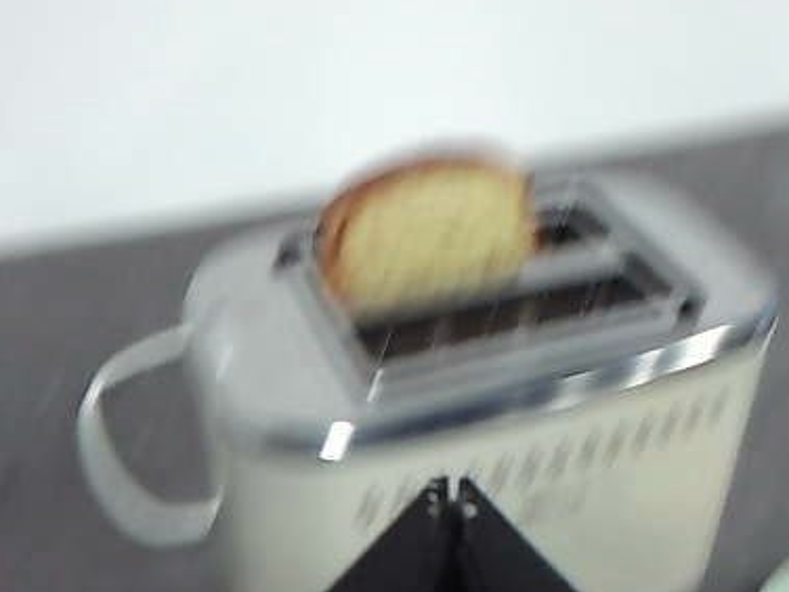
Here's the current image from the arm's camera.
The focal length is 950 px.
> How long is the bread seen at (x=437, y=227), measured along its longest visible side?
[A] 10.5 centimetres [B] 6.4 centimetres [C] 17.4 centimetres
[A]
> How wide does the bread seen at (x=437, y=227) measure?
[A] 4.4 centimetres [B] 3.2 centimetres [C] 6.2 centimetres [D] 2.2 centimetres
[C]
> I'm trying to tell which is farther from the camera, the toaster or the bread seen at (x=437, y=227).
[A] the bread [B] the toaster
[A]
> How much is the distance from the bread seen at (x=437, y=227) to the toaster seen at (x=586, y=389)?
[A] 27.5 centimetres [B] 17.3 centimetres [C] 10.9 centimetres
[C]
